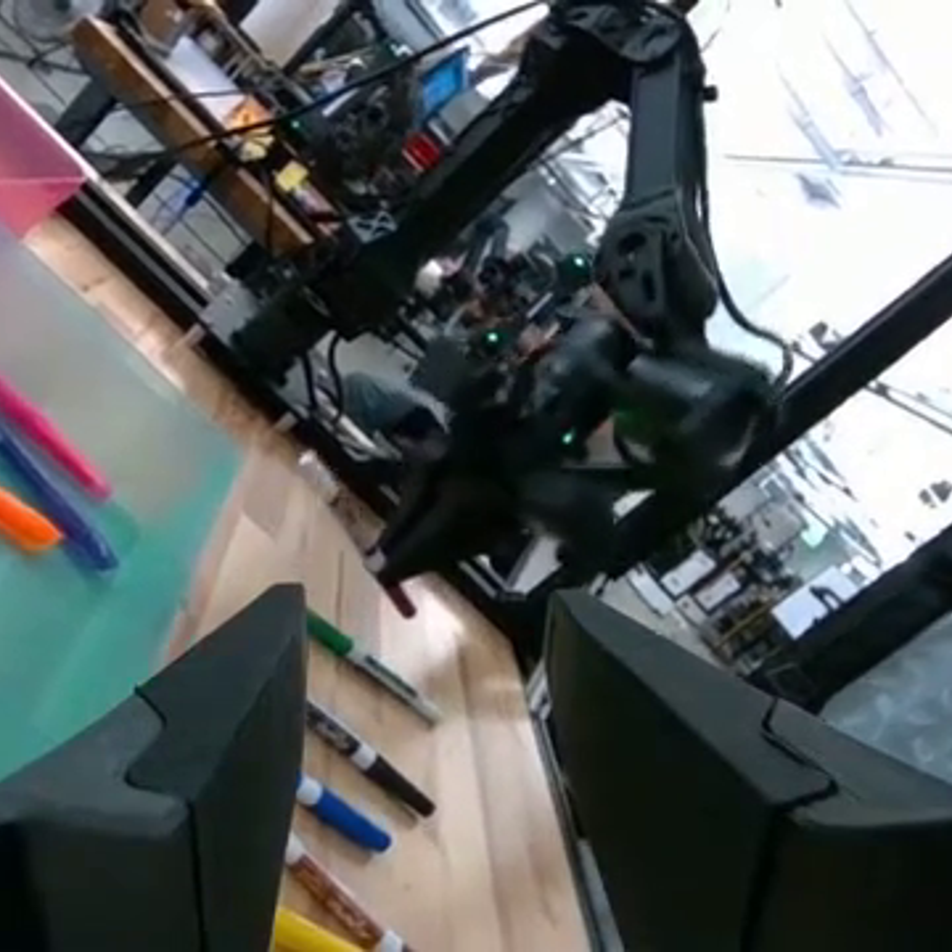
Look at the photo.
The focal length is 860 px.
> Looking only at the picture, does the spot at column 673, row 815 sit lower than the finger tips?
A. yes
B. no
A
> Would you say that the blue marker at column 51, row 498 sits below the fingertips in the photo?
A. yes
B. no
B
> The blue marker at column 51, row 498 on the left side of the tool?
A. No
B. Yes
B
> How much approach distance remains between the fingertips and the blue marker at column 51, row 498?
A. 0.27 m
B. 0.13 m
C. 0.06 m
A
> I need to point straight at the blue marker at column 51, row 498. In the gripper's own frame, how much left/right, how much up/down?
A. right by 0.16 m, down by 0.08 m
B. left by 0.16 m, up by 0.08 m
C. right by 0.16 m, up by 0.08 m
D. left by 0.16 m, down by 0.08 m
D
